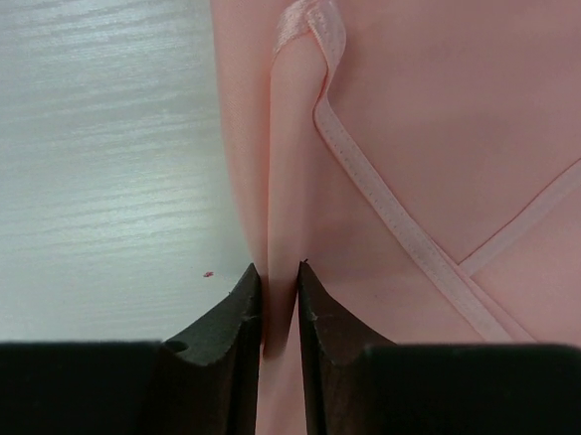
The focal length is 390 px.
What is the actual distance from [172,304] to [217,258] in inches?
1.04

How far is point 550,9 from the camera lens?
126 millimetres

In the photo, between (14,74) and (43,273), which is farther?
(43,273)

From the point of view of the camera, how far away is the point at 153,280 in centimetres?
14.6

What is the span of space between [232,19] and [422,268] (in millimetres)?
110

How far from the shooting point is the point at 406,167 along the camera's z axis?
0.453 feet

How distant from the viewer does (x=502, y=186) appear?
5.67 inches

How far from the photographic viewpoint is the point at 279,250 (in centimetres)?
13.7

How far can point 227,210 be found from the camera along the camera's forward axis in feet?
0.46

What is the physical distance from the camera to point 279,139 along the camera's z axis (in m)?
0.13

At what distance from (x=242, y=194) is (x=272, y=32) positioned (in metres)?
0.05

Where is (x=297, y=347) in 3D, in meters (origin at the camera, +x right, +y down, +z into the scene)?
(0.003, 0.051, 0.153)

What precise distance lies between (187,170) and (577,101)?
0.14 metres

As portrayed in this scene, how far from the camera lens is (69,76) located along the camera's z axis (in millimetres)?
123

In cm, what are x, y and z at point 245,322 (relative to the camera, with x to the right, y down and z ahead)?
(-1.2, 2.8, 10.2)

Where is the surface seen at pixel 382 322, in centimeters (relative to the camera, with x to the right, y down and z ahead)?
(3.7, 4.2, 15.6)

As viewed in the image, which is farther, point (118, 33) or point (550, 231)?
point (550, 231)

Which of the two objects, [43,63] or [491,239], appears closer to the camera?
[43,63]

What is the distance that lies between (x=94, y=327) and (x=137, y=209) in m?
0.05

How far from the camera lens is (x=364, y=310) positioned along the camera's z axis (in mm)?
154

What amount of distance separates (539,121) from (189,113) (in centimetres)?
12.2
